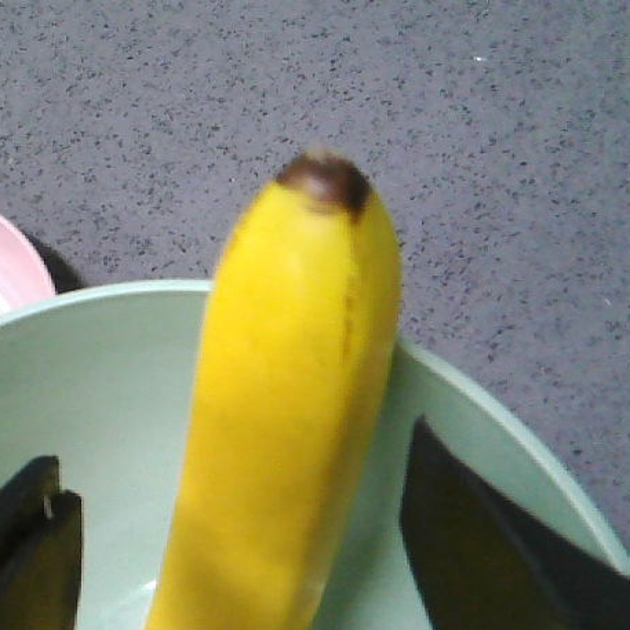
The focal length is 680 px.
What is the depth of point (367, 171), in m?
0.30
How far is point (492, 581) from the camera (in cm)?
8.1
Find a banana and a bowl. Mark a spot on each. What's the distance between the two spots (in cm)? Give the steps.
Banana: pixel (302, 306), depth ~ 11.3 cm
Bowl: pixel (82, 375), depth ~ 17.8 cm
Difference in the image plane ~ 5.3 cm
Depth difference = 17.8 - 11.3 = 6.5 cm
Straight-line distance = sqrt(difference in the image plane**2 + depth difference**2) = sqrt(5.3**2 + 6.5**2) = 8.4 cm
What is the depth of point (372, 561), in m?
0.18
